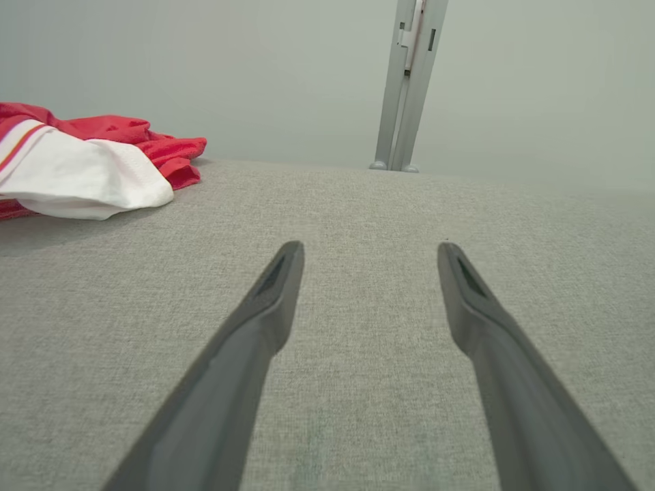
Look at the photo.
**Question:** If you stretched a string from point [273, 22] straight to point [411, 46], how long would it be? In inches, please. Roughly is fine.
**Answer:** 10

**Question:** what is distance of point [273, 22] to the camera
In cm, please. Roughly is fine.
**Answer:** 55

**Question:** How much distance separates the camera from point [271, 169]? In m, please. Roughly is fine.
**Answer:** 0.38

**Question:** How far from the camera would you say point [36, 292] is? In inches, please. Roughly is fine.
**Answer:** 8

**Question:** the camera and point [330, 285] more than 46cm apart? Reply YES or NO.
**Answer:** NO

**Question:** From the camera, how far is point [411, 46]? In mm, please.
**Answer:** 569

